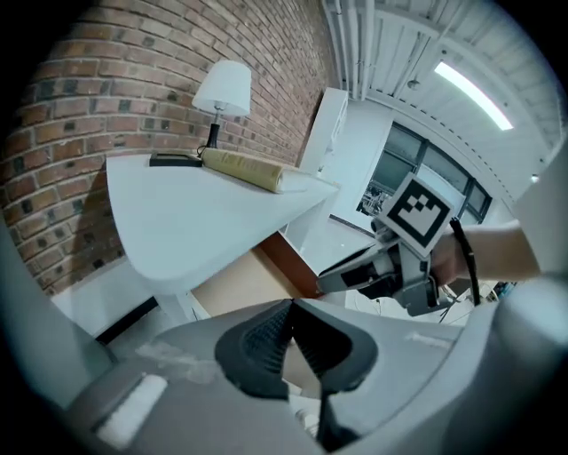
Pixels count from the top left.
The front-to-back separation from point (240, 222) back to point (174, 178) is 4.2 centimetres.
Judging by eye, point (327, 236) is 194.1 centimetres from the camera.
The depth of point (319, 175) is 172.1 centimetres.
